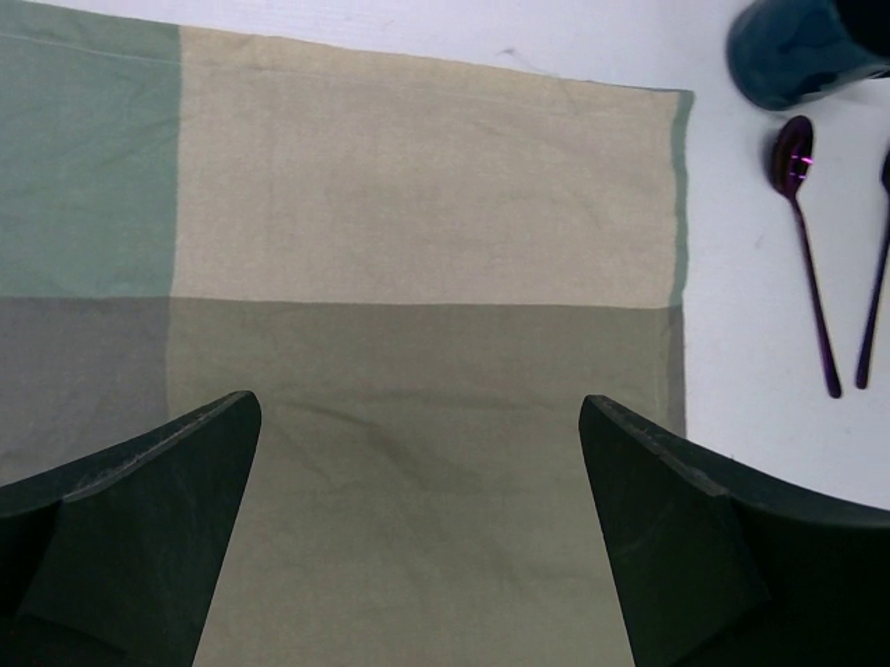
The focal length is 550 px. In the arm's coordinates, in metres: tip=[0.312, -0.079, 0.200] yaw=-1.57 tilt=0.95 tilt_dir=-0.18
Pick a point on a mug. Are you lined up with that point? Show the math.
Mug: pixel (796, 52)
Spot straight below the gripper: (359, 382)
Gap right in the picture ≈ 0.265 m
Gap up in the picture ≈ 0.209 m
Picture right, in the arm's axes = (cos(yaw), sin(yaw)) = (cos(-1.57), sin(-1.57)) = (0.001, -1.000)
Picture up, in the arm's axes = (-sin(yaw), cos(yaw)) = (1.000, 0.001)
Move = gap right * picture right + gap up * picture up = 0.265 * (0.001, -1.000) + 0.209 * (1.000, 0.001) = (0.209, -0.265) m
Goal = tip + move = (0.312, -0.079) + (0.209, -0.265) = (0.521, -0.344) m
Length of the move = sqrt(0.209^2 + (-0.265)^2) = 0.337 m
Lined up (within 0.02 m)? 0.337 >= 0.02, so no
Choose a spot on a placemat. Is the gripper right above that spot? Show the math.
Placemat: pixel (422, 250)
Spot straight below the gripper: (359, 382)
Gap right in the picture ≈ 0.037 m
Gap up in the picture ≈ 0.080 m
Picture right, in the arm's axes = (cos(yaw), sin(yaw)) = (cos(-1.57), sin(-1.57)) = (0.001, -1.000)
Picture up, in the arm's axes = (-sin(yaw), cos(yaw)) = (1.000, 0.001)
Move = gap right * picture right + gap up * picture up = 0.037 * (0.001, -1.000) + 0.080 * (1.000, 0.001) = (0.080, -0.037) m
Goal = tip + move = (0.312, -0.079) + (0.080, -0.037) = (0.392, -0.116) m
Length of the move = sqrt(0.080^2 + (-0.037)^2) = 0.088 m
Lined up (within 0.02 m)? 0.088 >= 0.02, so no
